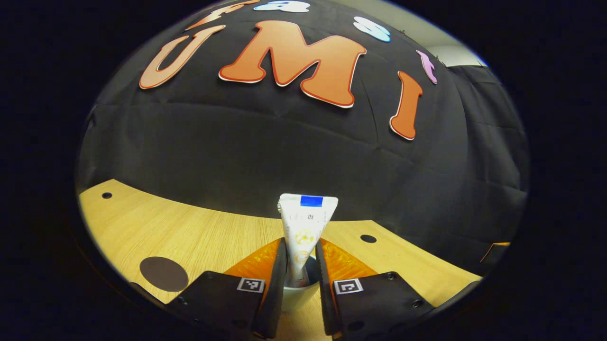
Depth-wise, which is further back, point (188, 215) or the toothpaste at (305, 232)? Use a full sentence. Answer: Comparing the toothpaste at (305, 232) and point (188, 215), the more distant object is point (188, 215).
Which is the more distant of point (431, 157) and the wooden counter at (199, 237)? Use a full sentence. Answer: As for point (431, 157) and the wooden counter at (199, 237), the farther away is point (431, 157).
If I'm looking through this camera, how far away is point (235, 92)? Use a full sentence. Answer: The picture puts point (235, 92) at a depth of 30.3 cm.
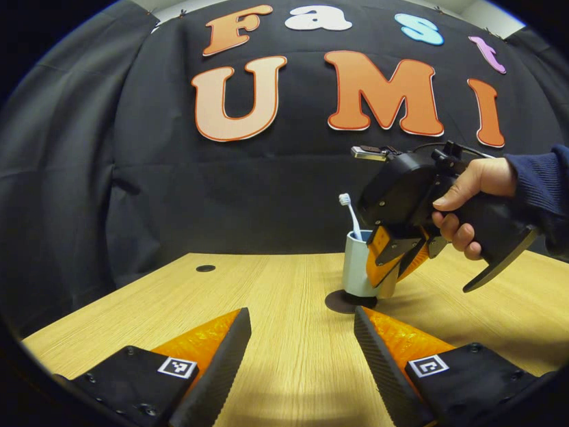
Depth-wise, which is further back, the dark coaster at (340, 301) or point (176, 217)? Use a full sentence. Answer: Comparing point (176, 217) and the dark coaster at (340, 301), the more distant object is point (176, 217).
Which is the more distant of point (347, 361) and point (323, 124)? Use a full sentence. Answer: As for point (347, 361) and point (323, 124), the farther away is point (323, 124).
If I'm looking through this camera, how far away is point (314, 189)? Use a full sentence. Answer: The picture puts point (314, 189) at a depth of 62.7 cm.
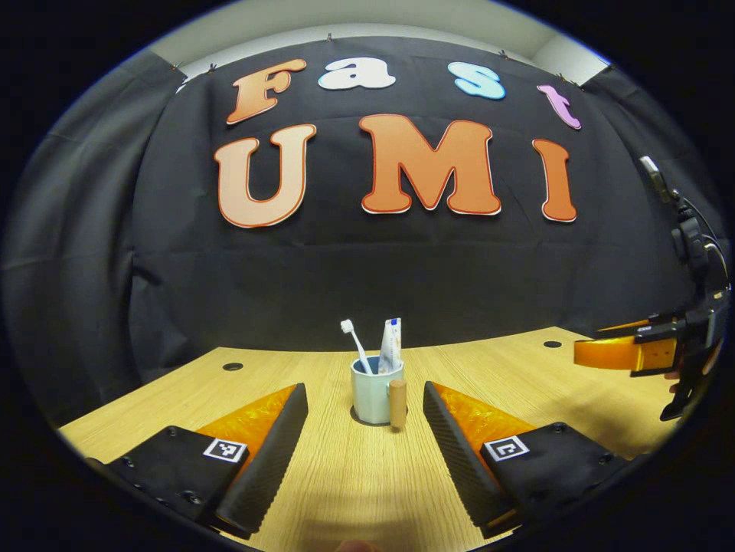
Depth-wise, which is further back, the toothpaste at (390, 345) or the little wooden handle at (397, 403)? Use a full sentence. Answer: Comparing the little wooden handle at (397, 403) and the toothpaste at (390, 345), the more distant object is the toothpaste.
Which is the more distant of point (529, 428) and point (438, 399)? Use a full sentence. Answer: As for point (529, 428) and point (438, 399), the farther away is point (438, 399).
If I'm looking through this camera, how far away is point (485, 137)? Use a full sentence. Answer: The picture puts point (485, 137) at a depth of 54.5 cm.
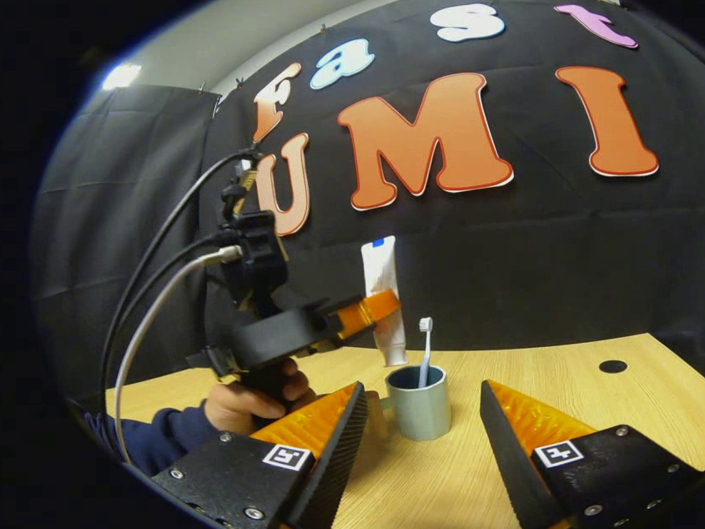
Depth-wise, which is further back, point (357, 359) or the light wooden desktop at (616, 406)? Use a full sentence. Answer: Comparing the light wooden desktop at (616, 406) and point (357, 359), the more distant object is point (357, 359).
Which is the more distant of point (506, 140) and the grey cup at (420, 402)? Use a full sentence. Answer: As for point (506, 140) and the grey cup at (420, 402), the farther away is point (506, 140).
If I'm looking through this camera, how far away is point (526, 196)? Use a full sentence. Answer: The picture puts point (526, 196) at a depth of 39.0 cm.
